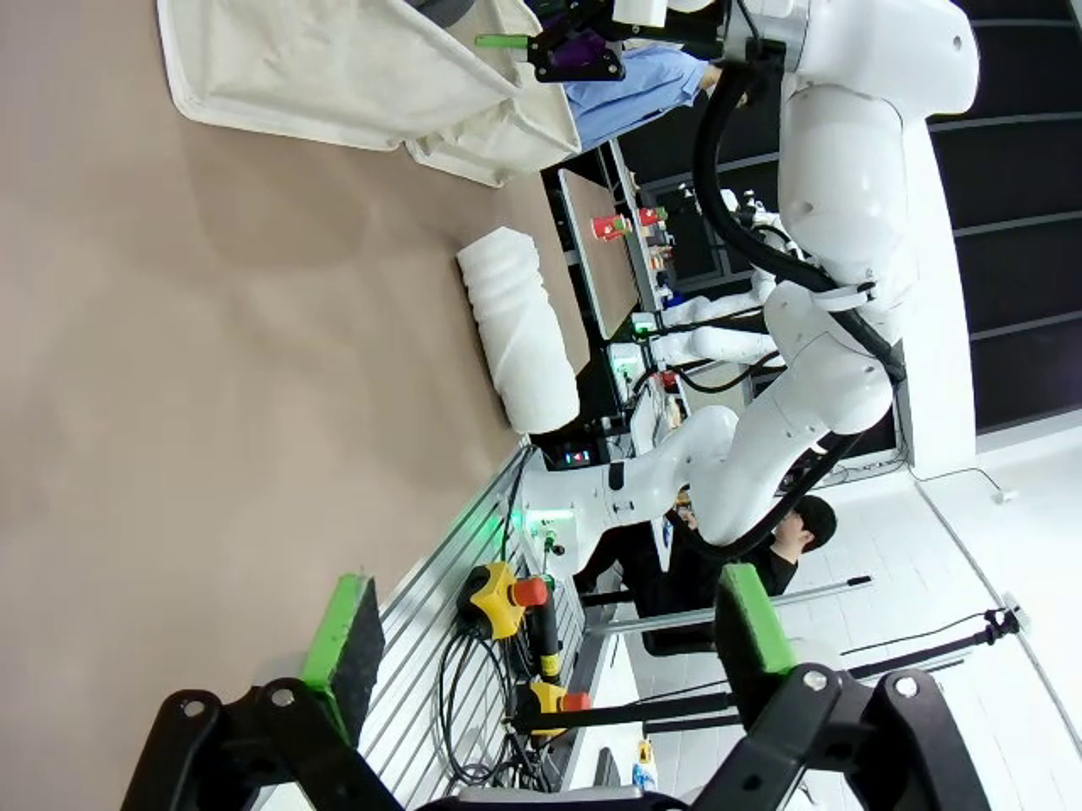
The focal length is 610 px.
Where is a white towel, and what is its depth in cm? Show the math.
Location: (526, 330)
Edges: (488, 234), (550, 429)
Span in the image = √((550 − 488)² + (429 − 234)²) = 205 px
True span ≈ 20.7 cm
Distance from the camera = focal length × true span ÷ span in the image = 610 × 20.7 ÷ 205 = 61.6 cm
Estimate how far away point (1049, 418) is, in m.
3.758
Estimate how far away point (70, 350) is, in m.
0.200
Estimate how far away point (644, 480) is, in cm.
98.2
